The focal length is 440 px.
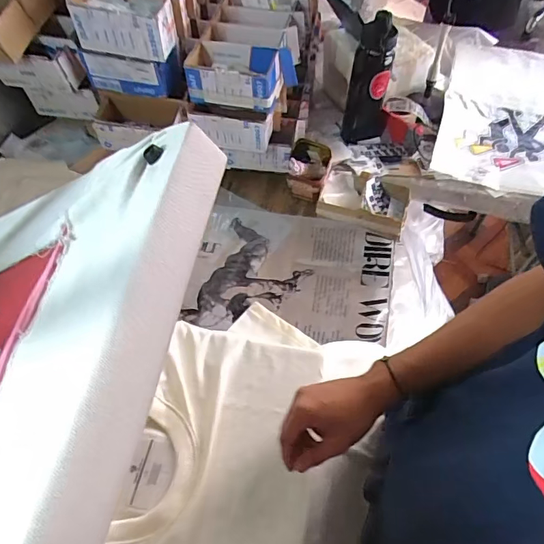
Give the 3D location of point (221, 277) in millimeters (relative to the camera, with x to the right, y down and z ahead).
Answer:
(-96, 11, 860)

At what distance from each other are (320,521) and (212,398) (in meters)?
0.213

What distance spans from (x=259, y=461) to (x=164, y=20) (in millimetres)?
719

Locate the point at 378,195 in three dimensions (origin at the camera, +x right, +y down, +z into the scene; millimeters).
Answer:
(223, -158, 912)

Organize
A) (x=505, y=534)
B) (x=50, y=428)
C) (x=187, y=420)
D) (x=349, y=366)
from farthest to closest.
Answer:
(x=349, y=366)
(x=187, y=420)
(x=505, y=534)
(x=50, y=428)

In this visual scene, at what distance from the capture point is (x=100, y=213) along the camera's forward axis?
0.319 meters

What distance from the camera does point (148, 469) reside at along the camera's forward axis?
557mm

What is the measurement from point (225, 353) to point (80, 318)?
0.375m

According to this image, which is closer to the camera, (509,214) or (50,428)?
(50,428)

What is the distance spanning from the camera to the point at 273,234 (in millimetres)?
912

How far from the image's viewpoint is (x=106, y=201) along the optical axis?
0.323 m

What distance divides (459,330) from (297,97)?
73.0 centimetres

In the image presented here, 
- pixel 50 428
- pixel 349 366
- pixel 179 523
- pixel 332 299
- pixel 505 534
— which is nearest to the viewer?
pixel 50 428

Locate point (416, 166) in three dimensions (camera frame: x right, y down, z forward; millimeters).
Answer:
(320, -232, 969)

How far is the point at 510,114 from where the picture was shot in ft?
3.595

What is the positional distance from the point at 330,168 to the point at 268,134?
149 mm

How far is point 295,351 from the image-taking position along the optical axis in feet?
2.087

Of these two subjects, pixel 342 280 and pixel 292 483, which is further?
pixel 342 280

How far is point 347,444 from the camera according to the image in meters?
0.486

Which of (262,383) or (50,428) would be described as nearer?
(50,428)

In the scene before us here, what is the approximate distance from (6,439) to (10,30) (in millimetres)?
828

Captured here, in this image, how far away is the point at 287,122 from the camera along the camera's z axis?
0.966 m

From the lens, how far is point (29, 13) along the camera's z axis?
0.853 metres
